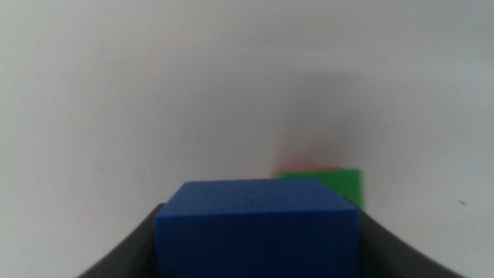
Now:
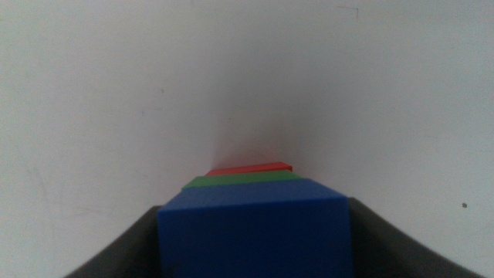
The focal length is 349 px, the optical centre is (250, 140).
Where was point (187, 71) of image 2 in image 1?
[260, 101]
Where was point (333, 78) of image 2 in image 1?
[369, 107]
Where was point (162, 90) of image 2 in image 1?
[241, 115]
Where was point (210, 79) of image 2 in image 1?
[277, 107]
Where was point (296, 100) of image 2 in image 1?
[341, 124]
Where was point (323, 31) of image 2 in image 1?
[361, 73]
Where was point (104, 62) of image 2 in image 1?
[198, 93]
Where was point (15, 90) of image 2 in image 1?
[130, 113]
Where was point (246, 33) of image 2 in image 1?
[304, 73]
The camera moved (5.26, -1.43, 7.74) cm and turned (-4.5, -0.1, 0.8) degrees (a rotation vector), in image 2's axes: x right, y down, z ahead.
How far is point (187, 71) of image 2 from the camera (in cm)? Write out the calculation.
Same point in image 1: (260, 101)
Lens distortion: small
Without the rotation = (260, 101) rotated by (4.5, 0.1, -0.8) degrees = (260, 73)
Disparity in x = 260 - 187 = 73 px
Pixels from centre = 260 - 250 = 10 px
Depth = (focal length * move right - pixels from centre * move ahead) / disparity = (349 * 5.26 - 10 * 7.74) / 73 = (1835.74 - 77.4) / 73 = 1758.34 / 73 = 24.1 cm
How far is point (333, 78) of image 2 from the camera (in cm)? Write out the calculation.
Same point in image 1: (369, 107)
Lens distortion: small
Without the rotation = (369, 107) rotated by (4.5, 0.1, -0.8) degrees = (370, 77)
Disparity in x = 370 - 333 = 37 px
Pixels from centre = 370 - 250 = 120 px
Depth = (focal length * move right - pixels from centre * move ahead) / disparity = (349 * 5.26 - 120 * 7.74) / 37 = (1835.74 - 928.8) / 37 = 906.94 / 37 = 24.5 cm
